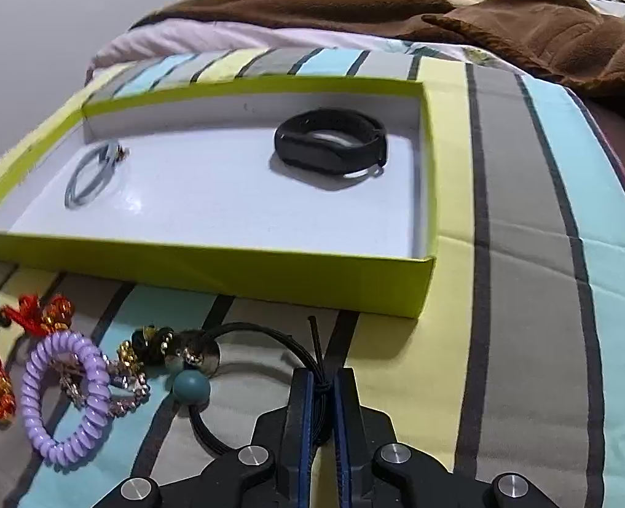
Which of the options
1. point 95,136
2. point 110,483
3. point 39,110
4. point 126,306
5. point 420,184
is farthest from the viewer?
point 39,110

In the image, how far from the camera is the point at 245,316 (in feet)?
0.483

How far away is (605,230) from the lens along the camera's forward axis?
15.6 cm

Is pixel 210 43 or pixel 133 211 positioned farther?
pixel 210 43

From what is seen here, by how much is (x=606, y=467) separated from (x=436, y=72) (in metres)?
0.323

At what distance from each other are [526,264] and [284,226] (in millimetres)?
113

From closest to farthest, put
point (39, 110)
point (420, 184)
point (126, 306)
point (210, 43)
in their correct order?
point (126, 306), point (420, 184), point (210, 43), point (39, 110)

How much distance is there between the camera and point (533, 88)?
284mm

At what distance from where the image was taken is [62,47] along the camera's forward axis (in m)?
0.980

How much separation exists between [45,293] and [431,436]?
19.6 cm

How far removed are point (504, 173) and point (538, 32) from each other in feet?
1.518

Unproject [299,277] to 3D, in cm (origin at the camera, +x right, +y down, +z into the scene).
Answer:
(-0.5, 0.8, 13.3)

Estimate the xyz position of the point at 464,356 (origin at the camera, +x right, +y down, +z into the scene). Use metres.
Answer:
(0.055, 0.037, 0.126)

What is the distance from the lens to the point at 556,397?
10.8cm

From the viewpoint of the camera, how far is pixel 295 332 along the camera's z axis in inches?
5.52

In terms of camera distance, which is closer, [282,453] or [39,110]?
[282,453]

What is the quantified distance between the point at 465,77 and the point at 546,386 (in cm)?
28.4

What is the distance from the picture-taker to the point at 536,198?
17.9 centimetres

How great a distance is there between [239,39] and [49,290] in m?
0.527

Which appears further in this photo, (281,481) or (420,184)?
(420,184)

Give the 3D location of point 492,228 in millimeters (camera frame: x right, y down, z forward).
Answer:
(86, -14, 168)

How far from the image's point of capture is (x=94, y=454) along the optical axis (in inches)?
4.30

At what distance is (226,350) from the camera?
0.137m
